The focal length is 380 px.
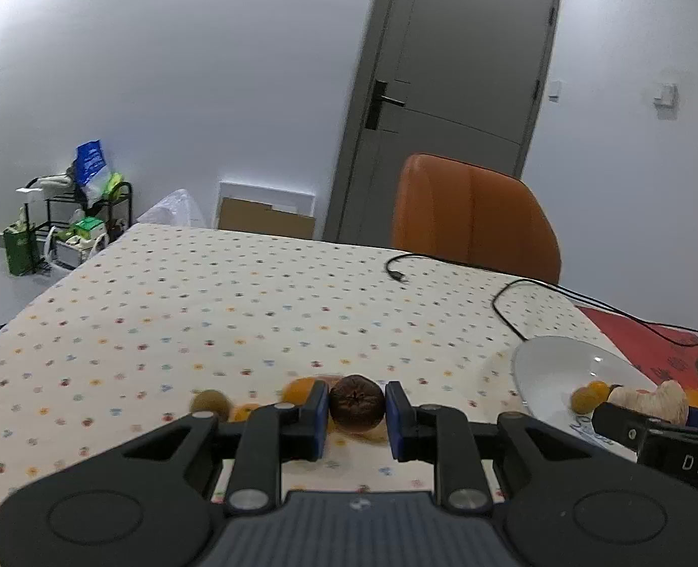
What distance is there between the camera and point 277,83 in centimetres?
149.1

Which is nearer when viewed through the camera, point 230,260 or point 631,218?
point 230,260

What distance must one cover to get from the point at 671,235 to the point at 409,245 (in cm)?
84.3

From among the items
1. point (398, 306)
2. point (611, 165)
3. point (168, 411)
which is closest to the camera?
point (168, 411)

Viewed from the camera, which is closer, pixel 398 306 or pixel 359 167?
pixel 398 306

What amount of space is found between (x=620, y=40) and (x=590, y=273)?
0.96m

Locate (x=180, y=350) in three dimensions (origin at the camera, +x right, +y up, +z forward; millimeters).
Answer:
(-135, -52, 276)

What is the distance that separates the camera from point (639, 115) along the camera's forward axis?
34.72 inches

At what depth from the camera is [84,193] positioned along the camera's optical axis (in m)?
1.45

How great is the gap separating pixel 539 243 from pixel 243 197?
4.365ft

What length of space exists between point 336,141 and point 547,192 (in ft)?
3.21

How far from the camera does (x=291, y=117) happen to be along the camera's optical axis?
1564mm

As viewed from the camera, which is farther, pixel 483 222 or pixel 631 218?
pixel 631 218

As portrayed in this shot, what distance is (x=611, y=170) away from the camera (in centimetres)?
105.6

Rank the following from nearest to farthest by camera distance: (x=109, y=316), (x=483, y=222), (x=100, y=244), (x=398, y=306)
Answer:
1. (x=109, y=316)
2. (x=398, y=306)
3. (x=483, y=222)
4. (x=100, y=244)

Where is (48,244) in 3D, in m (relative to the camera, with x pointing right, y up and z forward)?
(-1.365, 0.199, 1.285)

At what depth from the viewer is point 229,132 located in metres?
1.57

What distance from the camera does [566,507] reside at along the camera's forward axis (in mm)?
48

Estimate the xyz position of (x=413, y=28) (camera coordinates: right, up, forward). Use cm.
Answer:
(28.2, 116.2, 139.7)

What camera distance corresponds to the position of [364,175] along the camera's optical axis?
168.7cm

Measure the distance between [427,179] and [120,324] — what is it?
556mm

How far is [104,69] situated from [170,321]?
6.144 ft

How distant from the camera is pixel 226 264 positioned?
43.1 cm
